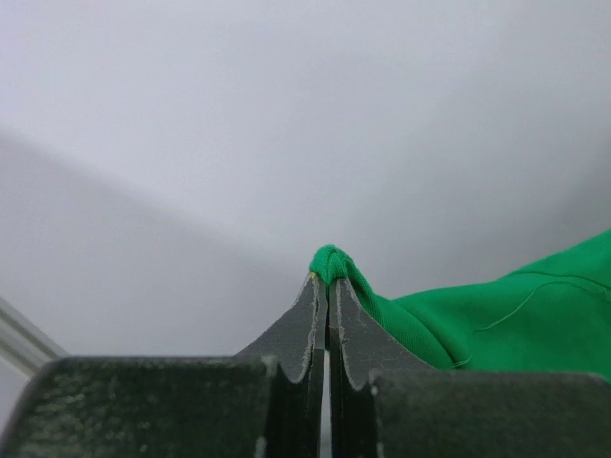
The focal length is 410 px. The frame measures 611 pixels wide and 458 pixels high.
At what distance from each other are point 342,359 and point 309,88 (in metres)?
0.340

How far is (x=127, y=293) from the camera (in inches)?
18.62

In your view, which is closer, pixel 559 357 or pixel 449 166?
pixel 559 357

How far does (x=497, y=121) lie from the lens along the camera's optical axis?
15.96 inches

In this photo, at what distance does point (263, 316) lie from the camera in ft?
1.654

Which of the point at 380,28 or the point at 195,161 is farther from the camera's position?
the point at 195,161

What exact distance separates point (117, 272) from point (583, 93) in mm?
520

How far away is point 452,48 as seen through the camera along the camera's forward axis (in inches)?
14.57

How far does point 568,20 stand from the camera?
363mm

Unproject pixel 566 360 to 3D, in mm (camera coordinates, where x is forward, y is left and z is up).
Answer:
(292, -194, -98)

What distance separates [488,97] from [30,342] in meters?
0.562

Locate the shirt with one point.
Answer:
[529, 324]

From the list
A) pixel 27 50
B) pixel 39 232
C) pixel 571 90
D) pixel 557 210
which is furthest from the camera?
pixel 557 210

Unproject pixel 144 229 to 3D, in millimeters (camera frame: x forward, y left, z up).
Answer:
(437, 165, -1)

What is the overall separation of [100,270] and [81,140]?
0.467 feet

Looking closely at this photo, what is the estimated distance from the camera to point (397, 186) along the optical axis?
433 millimetres

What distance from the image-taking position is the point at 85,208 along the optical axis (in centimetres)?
42.2

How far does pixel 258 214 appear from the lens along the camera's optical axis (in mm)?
438
